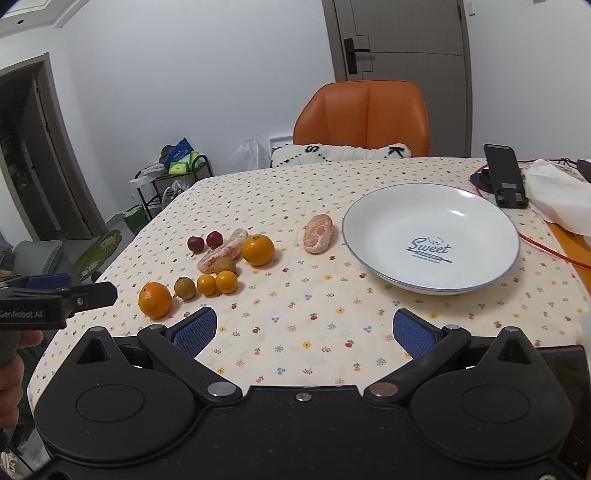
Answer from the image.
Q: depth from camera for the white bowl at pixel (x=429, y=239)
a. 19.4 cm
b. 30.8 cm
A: b
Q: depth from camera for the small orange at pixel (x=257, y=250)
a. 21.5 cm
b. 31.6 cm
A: b
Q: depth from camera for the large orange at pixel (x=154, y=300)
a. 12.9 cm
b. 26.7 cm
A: b
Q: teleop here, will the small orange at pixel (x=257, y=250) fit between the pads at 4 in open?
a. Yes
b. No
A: a
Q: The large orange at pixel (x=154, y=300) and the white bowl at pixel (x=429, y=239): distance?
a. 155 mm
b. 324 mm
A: b
